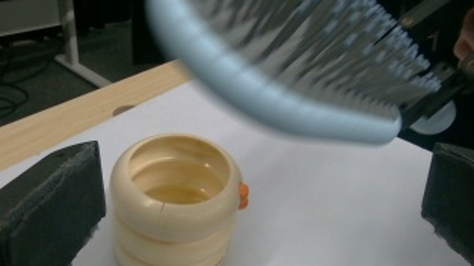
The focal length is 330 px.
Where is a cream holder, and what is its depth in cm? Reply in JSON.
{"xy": [178, 189], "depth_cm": 30.2}
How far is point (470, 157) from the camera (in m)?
0.076
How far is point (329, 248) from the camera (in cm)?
33.7
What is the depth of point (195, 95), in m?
0.524
